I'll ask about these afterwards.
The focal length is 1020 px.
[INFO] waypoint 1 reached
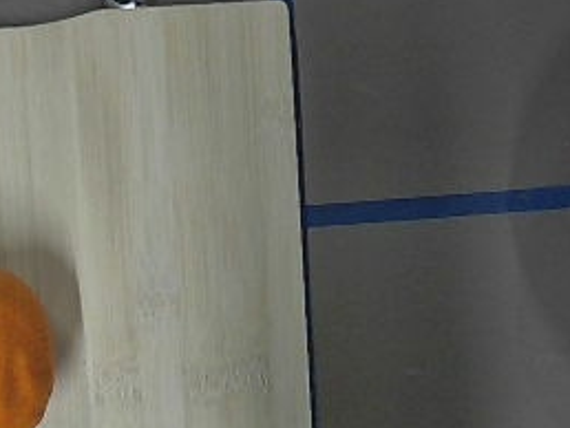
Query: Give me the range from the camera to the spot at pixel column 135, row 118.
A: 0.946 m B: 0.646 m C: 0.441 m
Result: C
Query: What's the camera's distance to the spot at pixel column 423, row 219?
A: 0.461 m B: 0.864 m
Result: A
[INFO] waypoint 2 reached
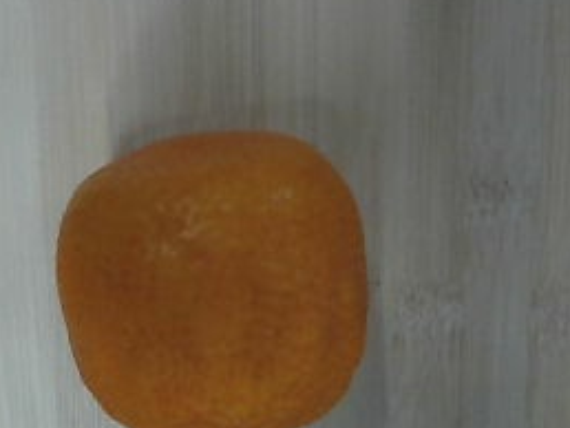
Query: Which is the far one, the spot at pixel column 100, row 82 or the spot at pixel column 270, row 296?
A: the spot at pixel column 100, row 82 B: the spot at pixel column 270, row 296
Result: A
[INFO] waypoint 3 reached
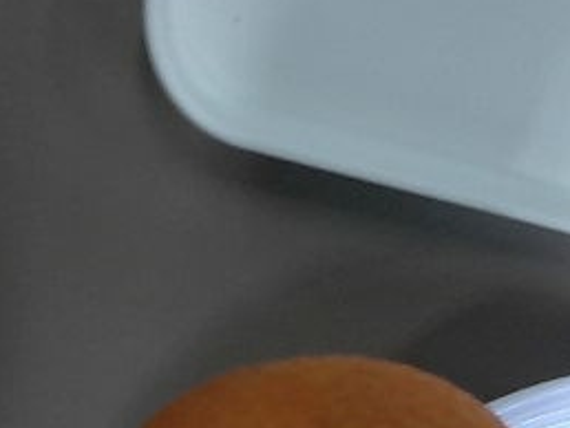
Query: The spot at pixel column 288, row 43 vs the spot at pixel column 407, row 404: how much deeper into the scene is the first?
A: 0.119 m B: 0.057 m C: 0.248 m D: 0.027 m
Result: A
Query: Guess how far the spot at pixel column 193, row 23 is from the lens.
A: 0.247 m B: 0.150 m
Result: A
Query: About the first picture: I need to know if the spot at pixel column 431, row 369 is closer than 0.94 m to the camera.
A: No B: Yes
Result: B
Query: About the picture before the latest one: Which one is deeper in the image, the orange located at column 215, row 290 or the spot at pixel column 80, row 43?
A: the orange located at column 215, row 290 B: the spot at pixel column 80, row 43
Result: B
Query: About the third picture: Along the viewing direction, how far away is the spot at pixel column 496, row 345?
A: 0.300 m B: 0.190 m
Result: A
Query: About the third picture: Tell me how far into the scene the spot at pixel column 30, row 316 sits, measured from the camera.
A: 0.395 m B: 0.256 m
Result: B
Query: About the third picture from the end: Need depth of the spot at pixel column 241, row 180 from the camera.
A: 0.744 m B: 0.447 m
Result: B
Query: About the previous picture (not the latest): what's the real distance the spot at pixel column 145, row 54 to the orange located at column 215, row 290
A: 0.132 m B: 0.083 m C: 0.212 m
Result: B
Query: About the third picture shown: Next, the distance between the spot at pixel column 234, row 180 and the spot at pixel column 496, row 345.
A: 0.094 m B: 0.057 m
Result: A
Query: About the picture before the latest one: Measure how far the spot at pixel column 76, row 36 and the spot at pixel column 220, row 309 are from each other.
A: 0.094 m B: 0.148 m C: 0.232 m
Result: A
